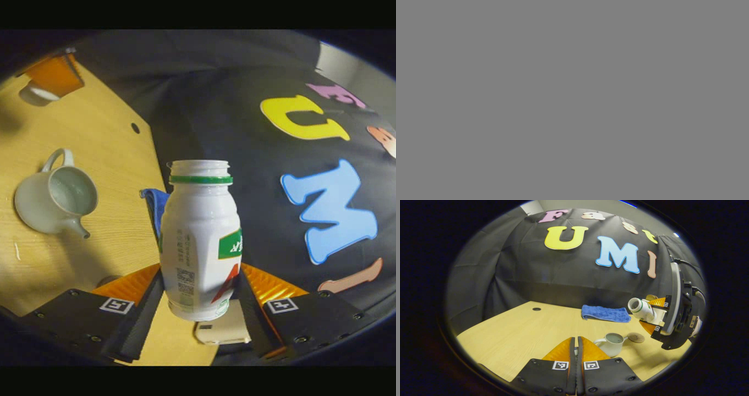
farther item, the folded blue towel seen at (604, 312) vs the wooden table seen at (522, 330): folded blue towel
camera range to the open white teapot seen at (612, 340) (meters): 0.228
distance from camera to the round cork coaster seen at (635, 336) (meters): 0.298
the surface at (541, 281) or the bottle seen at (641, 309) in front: bottle seen at (641, 309)
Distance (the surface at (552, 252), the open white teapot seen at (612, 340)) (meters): 0.710
